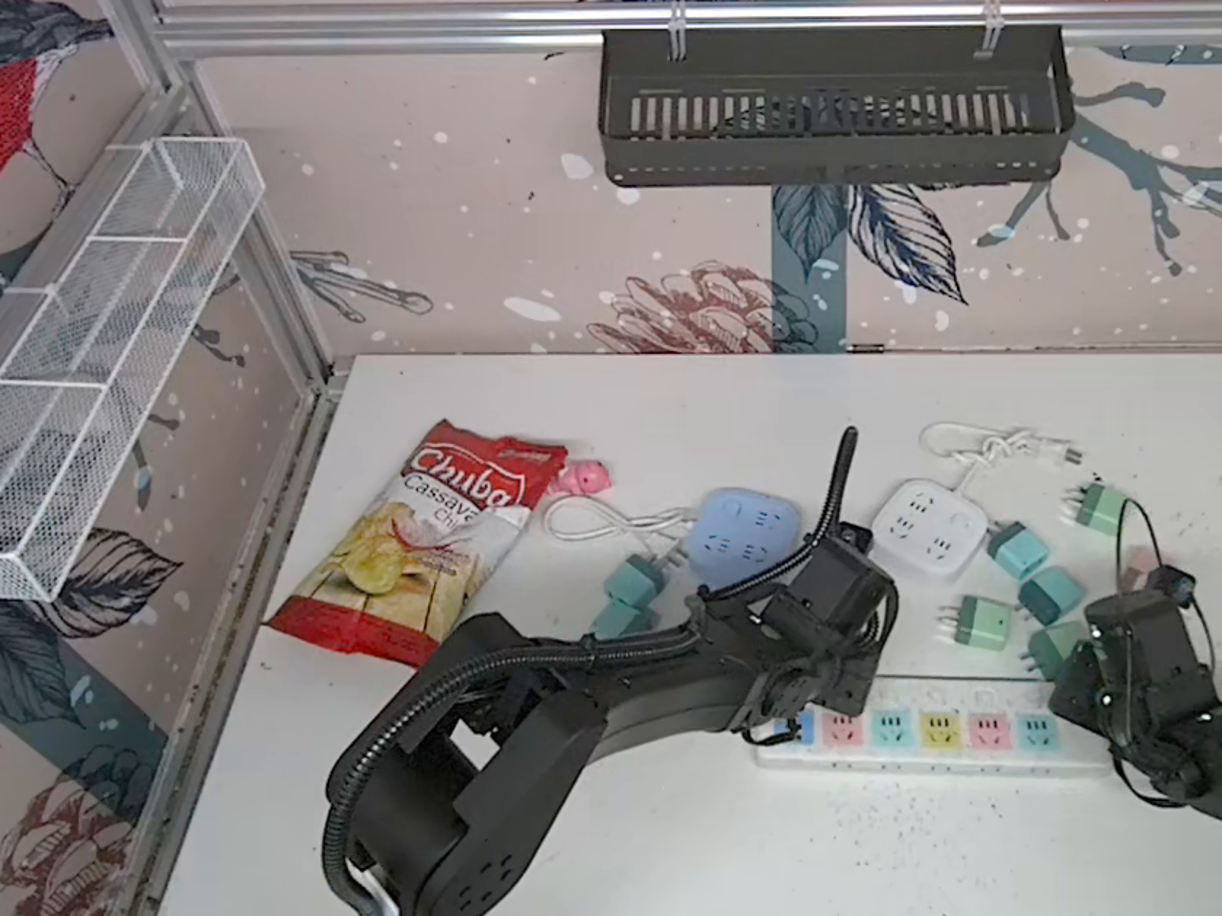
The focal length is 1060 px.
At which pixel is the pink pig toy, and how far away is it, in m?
(584, 478), 1.102 m
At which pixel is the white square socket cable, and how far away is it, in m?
(979, 446), 1.129 m
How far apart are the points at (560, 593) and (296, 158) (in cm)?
51.8
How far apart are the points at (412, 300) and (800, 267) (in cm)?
44.9
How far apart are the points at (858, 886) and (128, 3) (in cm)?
97.0
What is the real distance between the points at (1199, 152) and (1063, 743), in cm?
61.1
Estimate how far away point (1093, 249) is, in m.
1.173
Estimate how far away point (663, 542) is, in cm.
105.8
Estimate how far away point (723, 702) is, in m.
0.650
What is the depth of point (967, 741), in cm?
90.2
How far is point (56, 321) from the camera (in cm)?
78.8
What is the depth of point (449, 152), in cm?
107.3
